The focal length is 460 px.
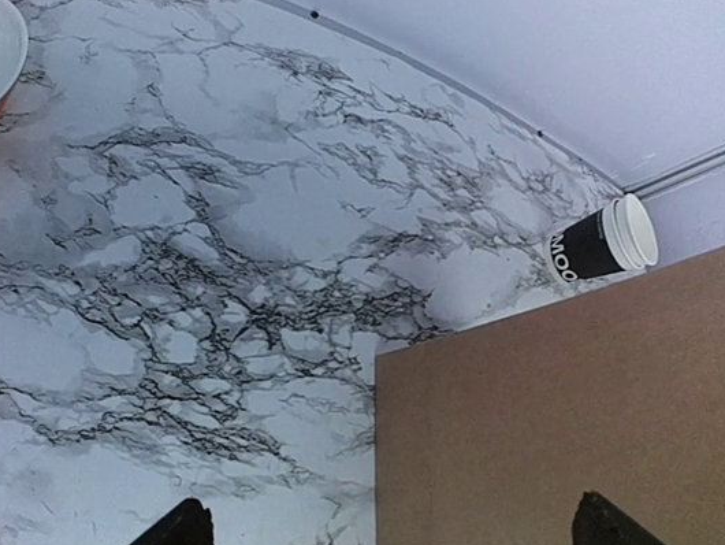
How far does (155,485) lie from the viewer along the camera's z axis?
0.236 m

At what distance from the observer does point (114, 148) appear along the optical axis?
0.282 meters

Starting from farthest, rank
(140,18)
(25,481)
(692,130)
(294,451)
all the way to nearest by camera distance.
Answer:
(692,130) > (140,18) > (294,451) > (25,481)

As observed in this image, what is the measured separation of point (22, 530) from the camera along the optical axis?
0.181m

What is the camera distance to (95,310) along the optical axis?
24.8cm

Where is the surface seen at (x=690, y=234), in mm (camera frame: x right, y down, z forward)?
(656, -81, 766)

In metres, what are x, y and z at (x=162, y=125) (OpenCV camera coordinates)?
(-0.148, -0.108, 0.307)

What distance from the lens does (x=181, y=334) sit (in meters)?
0.276

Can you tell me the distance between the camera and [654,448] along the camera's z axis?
160 mm

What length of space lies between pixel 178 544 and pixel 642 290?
20.4 centimetres

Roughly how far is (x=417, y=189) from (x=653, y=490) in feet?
1.129

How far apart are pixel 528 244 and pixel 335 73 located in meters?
0.299

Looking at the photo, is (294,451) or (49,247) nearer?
(49,247)

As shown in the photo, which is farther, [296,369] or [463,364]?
[296,369]

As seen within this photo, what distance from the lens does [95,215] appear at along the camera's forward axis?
263 millimetres

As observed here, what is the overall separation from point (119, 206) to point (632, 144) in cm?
80.6

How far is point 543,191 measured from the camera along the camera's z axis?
0.599 meters

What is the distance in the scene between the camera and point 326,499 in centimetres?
29.5

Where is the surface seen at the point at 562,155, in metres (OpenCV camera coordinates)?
(0.320, -0.190, 0.681)

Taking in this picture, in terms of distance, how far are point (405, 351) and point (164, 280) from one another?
0.565ft

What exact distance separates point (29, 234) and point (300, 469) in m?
0.232

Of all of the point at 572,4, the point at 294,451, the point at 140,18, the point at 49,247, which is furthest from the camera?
the point at 572,4

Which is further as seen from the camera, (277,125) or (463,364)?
(277,125)
